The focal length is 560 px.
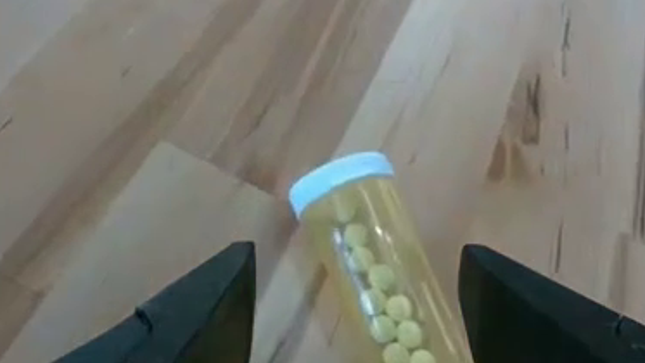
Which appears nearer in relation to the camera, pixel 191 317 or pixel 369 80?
pixel 191 317

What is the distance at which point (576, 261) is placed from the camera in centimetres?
16.5

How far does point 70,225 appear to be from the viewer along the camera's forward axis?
0.14 meters

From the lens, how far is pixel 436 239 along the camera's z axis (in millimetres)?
158

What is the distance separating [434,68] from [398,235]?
7.2 centimetres

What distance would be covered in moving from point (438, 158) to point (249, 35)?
0.232ft

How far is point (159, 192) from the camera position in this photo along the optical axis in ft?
0.48

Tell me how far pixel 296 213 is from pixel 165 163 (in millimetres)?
39

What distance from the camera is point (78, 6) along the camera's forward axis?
169 millimetres

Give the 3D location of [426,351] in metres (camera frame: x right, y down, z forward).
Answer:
(0.024, 0.040, 0.133)

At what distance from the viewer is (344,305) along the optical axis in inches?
5.55

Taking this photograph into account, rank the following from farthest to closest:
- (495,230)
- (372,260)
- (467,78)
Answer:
1. (467,78)
2. (495,230)
3. (372,260)

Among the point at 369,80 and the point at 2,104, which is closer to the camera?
the point at 2,104

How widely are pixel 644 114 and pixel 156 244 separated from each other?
0.17m

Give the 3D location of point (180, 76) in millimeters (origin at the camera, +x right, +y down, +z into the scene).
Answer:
(-42, -31, 165)

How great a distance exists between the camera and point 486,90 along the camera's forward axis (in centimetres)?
18.8

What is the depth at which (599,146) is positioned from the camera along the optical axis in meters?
0.19

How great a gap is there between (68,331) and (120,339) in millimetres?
70

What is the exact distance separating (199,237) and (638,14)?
0.20 meters

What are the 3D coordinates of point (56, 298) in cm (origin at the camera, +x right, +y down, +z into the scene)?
(-6.2, 2.7, 12.9)

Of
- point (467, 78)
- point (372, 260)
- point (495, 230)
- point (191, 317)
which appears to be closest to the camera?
point (191, 317)

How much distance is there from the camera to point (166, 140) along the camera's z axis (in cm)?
15.4

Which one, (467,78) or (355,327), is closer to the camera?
(355,327)
